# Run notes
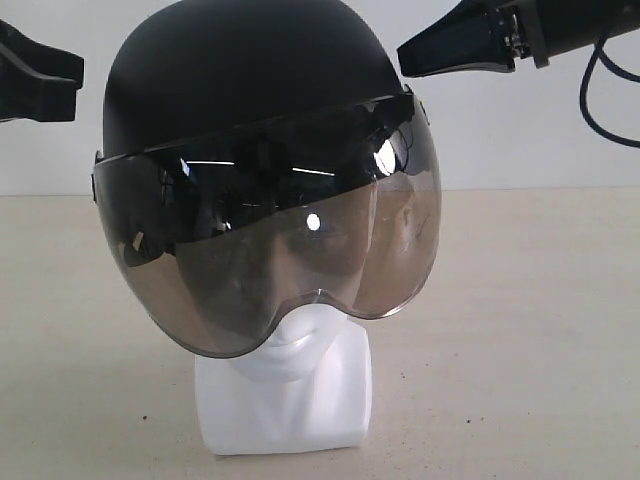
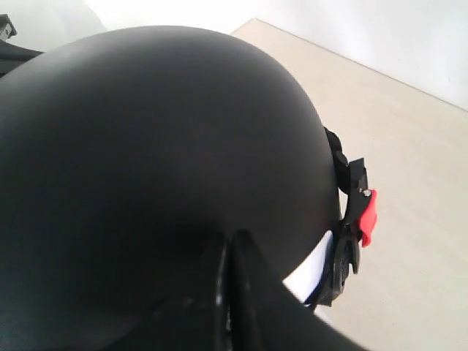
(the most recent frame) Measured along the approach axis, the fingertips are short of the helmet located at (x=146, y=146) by 0.013 metres.
